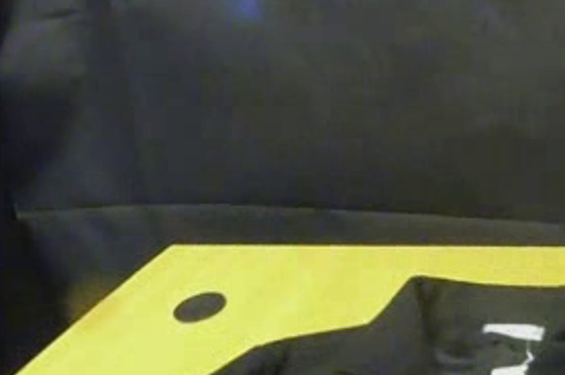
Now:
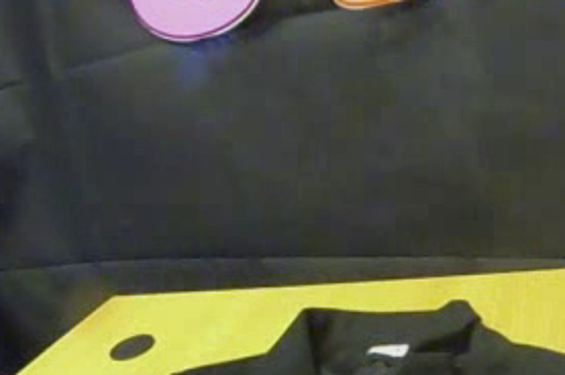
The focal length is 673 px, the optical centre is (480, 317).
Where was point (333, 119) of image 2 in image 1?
[433, 67]
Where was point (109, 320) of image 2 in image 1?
[169, 273]
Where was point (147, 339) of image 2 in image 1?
[216, 298]
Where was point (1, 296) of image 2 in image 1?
[41, 238]
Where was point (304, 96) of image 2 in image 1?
[402, 41]
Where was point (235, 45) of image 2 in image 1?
out of view
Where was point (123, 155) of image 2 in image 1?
[188, 94]
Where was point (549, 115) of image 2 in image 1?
out of view
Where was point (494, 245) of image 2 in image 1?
out of view
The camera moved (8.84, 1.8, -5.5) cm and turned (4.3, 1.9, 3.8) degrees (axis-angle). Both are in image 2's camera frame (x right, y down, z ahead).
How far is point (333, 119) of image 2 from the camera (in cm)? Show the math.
Same point in image 1: (433, 67)
Lens distortion: too large to triangulate
Estimated depth ≈ 82.4 cm
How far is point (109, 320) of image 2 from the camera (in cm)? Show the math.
Same point in image 1: (169, 273)
Lens distortion: too large to triangulate
Estimated depth ≈ 77.7 cm
